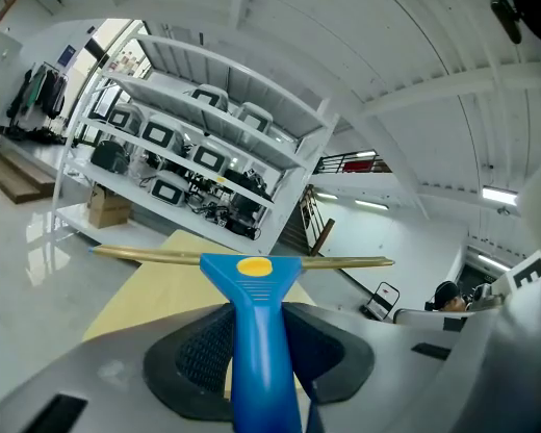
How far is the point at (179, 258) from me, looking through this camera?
0.12 m.
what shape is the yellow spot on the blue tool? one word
Oval
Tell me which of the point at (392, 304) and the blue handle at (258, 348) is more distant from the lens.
The point at (392, 304).
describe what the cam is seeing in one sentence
A gripper holds a blue T-shaped tool with a yellow oval on it in a bright workshop, with a white shelving rack of equipment behind.
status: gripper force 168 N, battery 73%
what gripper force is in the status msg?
The gripper force is 168 N.
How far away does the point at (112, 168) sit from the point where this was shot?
1.00 m.
